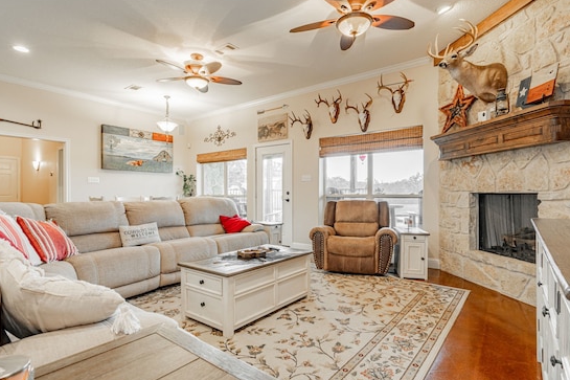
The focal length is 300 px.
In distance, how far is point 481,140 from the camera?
10.5ft

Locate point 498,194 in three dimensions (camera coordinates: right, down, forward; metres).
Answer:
(2.43, 0.05, 3.33)

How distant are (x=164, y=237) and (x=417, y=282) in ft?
10.2

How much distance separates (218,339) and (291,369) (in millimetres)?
645

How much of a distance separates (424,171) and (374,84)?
156cm

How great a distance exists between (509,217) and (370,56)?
2.63 meters

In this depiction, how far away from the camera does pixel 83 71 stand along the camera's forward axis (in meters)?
4.63

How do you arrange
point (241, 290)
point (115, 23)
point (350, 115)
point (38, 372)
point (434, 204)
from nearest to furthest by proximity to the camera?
point (38, 372)
point (241, 290)
point (115, 23)
point (434, 204)
point (350, 115)

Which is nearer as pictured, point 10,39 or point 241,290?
point 241,290

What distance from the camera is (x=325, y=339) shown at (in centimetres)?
215

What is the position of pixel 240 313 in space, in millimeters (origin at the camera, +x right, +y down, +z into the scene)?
(-343, 951, 2299)

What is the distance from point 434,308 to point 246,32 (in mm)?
3518

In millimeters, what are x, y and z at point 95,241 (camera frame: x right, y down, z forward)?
(-1982, 537, 3163)

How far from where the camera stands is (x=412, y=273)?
3.55 meters

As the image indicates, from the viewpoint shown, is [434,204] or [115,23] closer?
[115,23]

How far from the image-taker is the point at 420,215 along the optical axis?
4.36 metres

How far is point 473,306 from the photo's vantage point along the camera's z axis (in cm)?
274

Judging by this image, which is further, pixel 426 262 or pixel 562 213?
pixel 426 262

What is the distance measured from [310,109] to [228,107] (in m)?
2.09

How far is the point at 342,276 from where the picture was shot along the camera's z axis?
365 cm

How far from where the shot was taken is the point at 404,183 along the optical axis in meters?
4.53

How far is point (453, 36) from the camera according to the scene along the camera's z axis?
3566mm

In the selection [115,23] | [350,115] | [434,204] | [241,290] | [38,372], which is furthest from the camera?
[350,115]
